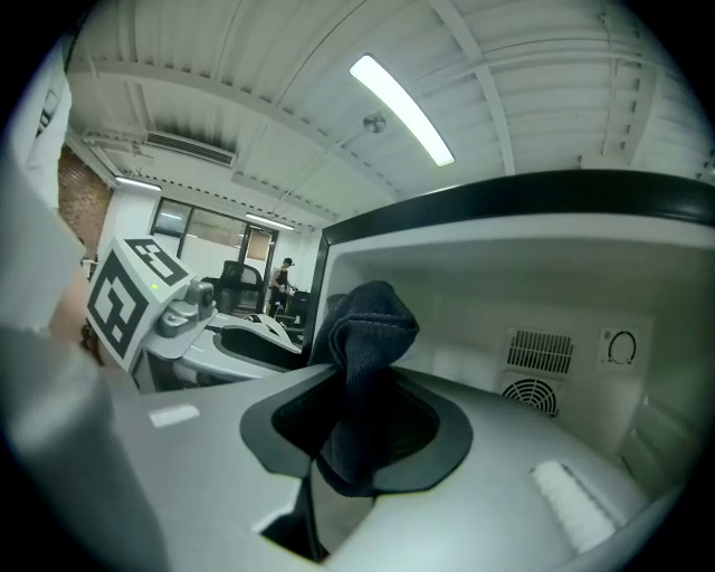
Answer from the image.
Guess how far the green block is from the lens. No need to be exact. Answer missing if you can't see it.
missing
Give a pixel on a dark blue cloth, and its distance along the optical axis in meters. Answer missing if you can't see it.
[363, 324], 0.10 m
